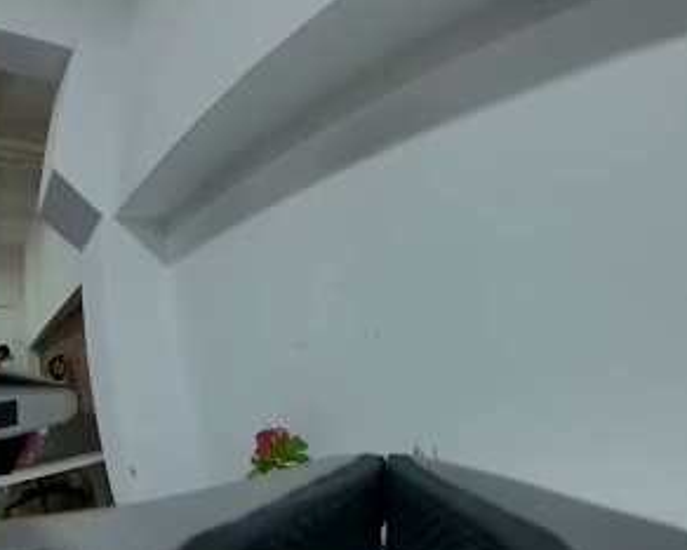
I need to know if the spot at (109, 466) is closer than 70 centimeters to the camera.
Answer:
no
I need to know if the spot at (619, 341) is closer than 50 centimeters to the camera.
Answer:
yes
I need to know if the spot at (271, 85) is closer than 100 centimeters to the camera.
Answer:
yes
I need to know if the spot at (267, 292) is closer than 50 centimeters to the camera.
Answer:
no
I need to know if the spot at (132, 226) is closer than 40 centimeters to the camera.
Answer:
no
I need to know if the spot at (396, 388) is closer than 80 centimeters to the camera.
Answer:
yes
